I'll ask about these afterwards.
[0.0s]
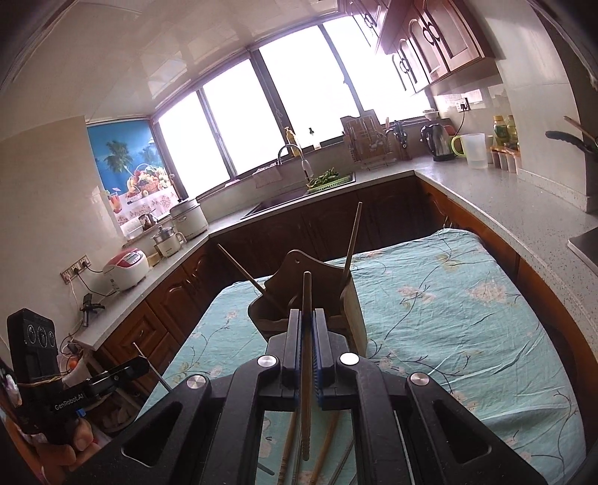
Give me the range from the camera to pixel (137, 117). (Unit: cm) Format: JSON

{"answer_cm": 155}

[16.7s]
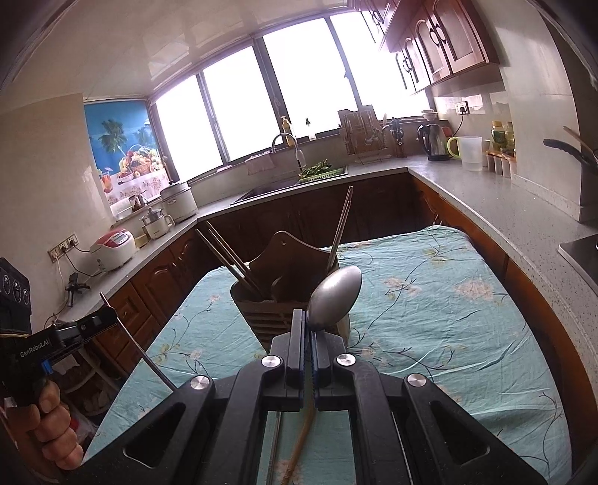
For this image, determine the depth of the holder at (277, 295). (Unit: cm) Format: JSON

{"answer_cm": 28}

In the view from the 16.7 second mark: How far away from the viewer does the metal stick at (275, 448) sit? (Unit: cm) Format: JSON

{"answer_cm": 20}

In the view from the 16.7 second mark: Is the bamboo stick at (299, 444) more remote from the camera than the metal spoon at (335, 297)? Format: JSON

{"answer": true}

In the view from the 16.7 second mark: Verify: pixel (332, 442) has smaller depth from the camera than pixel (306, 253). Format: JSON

{"answer": true}

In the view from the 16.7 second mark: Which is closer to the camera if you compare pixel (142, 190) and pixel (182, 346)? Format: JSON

{"answer": "pixel (182, 346)"}

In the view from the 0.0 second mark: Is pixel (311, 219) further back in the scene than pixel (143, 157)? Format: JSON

{"answer": false}

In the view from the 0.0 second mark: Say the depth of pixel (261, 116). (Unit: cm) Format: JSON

{"answer_cm": 165}

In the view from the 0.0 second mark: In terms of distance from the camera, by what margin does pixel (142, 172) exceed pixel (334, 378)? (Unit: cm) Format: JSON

{"answer_cm": 155}

